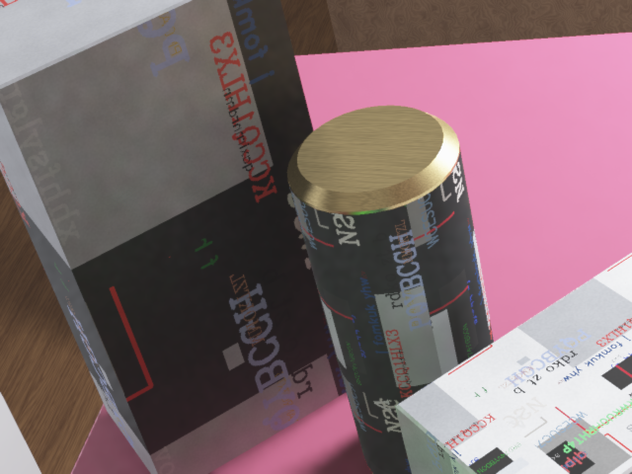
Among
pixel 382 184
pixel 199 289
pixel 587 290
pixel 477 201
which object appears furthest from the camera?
pixel 477 201

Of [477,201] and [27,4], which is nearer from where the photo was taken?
[27,4]

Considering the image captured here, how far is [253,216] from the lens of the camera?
0.440m

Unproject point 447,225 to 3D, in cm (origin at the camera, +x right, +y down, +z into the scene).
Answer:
(3.9, -0.3, 38.6)

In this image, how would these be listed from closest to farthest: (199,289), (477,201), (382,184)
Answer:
(382,184) < (199,289) < (477,201)

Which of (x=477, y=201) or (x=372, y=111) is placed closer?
(x=372, y=111)

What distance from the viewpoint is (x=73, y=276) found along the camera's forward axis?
1.361ft

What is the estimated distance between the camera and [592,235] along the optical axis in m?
0.545

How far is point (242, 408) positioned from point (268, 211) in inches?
3.18

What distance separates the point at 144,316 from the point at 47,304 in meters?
1.779

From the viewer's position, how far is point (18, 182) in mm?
423

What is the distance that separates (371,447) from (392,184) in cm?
11.5

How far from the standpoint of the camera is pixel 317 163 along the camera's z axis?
0.389 metres

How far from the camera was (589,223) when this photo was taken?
552 millimetres

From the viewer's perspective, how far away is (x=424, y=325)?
40.0cm

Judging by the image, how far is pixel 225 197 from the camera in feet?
1.410

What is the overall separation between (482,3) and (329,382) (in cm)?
89.6

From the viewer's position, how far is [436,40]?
1365 mm

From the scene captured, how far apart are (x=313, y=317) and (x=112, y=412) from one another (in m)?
0.094

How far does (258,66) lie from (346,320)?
86mm

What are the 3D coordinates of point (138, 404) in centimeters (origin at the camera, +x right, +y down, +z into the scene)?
(-6.2, 5.8, 45.1)

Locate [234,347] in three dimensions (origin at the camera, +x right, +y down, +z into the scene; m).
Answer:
(-0.029, 0.039, 0.462)

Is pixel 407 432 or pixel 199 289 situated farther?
pixel 199 289
